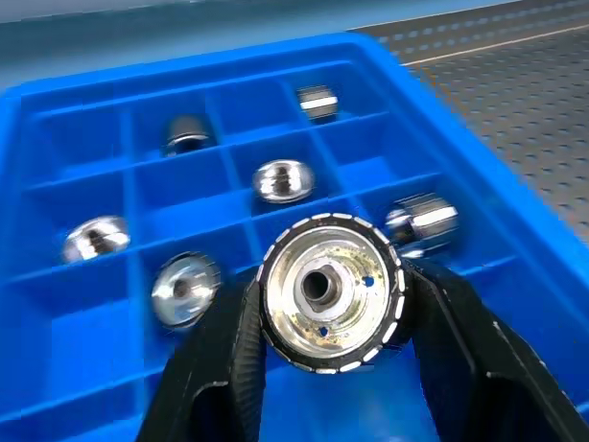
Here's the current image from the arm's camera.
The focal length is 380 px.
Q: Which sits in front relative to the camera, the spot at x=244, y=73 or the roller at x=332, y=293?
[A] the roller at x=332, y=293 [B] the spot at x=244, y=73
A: A
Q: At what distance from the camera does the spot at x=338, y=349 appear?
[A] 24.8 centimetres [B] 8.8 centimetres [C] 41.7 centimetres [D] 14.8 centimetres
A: B
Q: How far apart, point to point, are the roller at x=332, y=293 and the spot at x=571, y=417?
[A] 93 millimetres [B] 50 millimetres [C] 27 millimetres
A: B
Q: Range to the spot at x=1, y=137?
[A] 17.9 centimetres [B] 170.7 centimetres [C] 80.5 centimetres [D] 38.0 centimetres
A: A
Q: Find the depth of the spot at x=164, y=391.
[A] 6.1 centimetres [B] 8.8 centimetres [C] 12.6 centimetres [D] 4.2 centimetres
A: A
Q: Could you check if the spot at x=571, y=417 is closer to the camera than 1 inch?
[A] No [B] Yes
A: A
